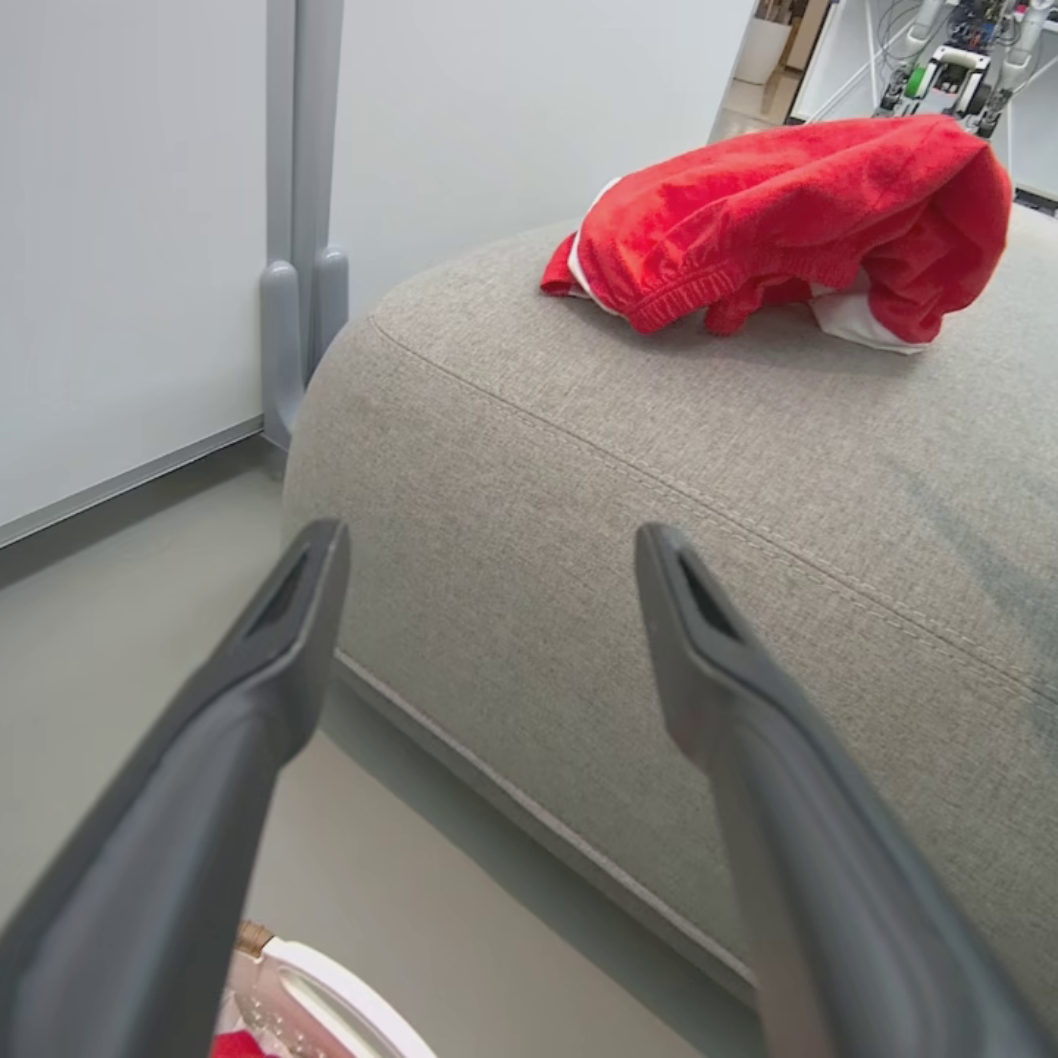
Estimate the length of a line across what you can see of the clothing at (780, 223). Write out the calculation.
Real span ≈ 19.4 cm
Endpoints: (588, 212), (1006, 236)
Span in the image = √((1006 − 588)² + (236 − 212)²) = 419 px
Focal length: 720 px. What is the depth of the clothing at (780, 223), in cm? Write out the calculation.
Depth = focal length × real span / span in the image = 720 × 19.4 / 419 = 33.3 cm
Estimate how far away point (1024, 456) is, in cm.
34.0
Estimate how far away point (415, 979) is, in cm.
43.6
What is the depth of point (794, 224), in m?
0.32
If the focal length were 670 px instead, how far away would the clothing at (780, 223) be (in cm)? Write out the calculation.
Depth = focal length × real span / span in the image = 670 × 19.4 / 419 = 31.0 cm
